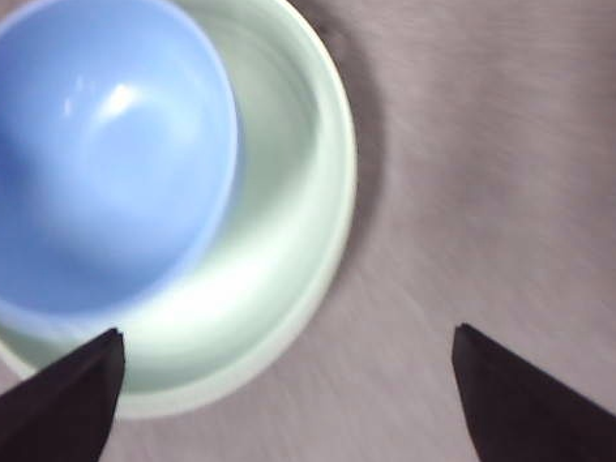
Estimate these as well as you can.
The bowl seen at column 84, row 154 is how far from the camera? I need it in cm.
29.5

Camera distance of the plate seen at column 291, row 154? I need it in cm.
26.9

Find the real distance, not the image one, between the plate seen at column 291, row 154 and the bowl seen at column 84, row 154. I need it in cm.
11.0

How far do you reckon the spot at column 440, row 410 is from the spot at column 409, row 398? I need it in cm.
1.3

